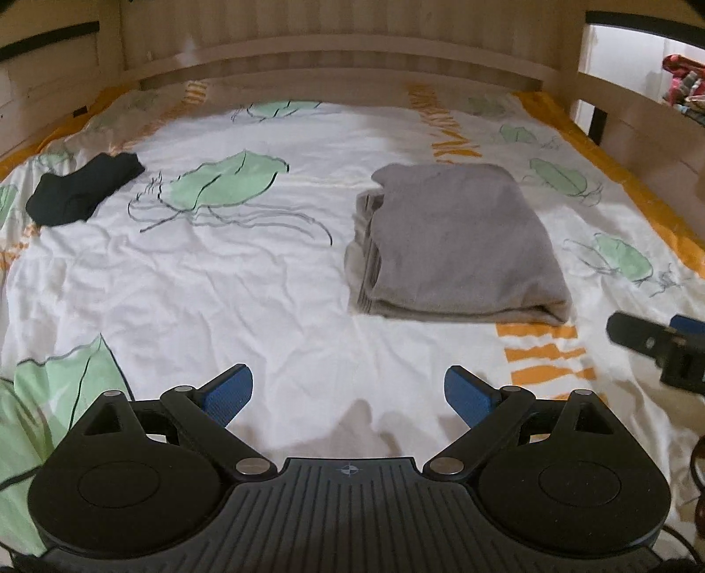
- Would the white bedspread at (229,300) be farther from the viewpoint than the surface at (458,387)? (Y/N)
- Y.
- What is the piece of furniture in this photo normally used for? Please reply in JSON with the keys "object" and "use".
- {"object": "bed", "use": "sleeping or resting on"}
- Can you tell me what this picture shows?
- A robot gripper is held over a bed with a white, leaf-patterned cover, on which lie a folded grey cloth and a small black cloth.
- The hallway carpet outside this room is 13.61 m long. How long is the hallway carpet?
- 13.61 m
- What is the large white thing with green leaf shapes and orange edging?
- It is a bedspread covering a bed.
